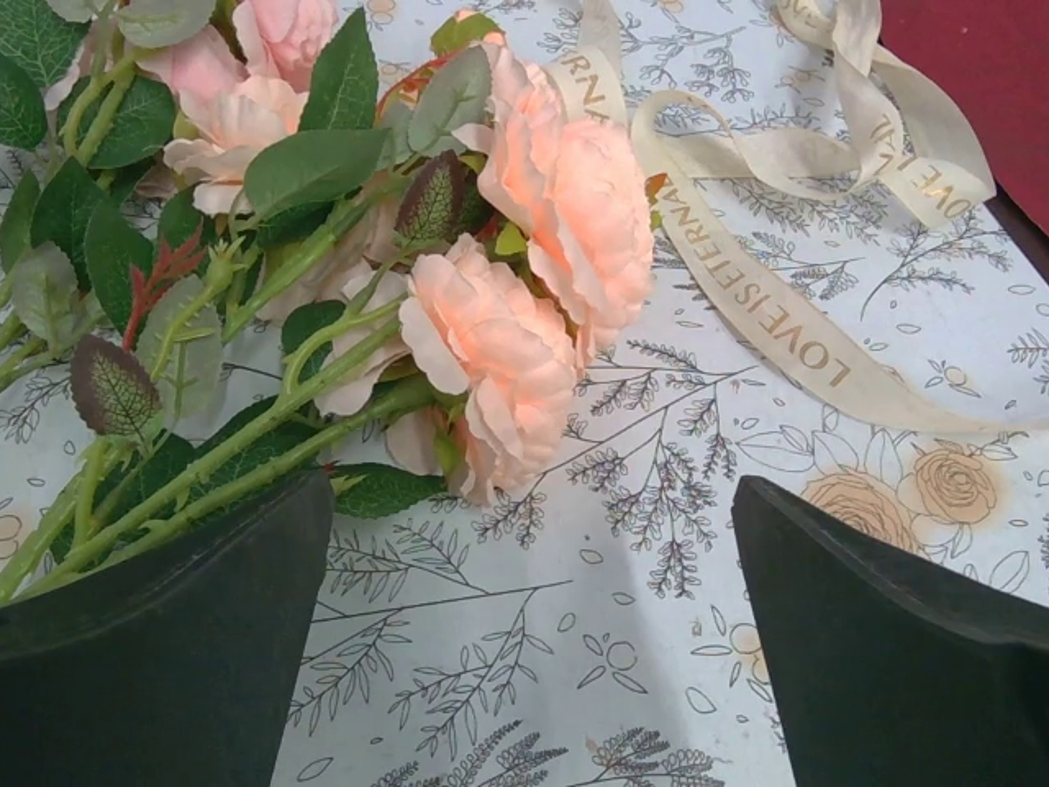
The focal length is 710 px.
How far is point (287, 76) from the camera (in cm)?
23.8
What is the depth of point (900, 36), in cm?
34.7
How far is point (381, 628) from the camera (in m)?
0.20
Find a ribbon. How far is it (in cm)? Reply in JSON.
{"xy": [784, 312], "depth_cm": 25.9}
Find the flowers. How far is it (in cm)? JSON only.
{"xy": [505, 312], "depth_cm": 17.6}
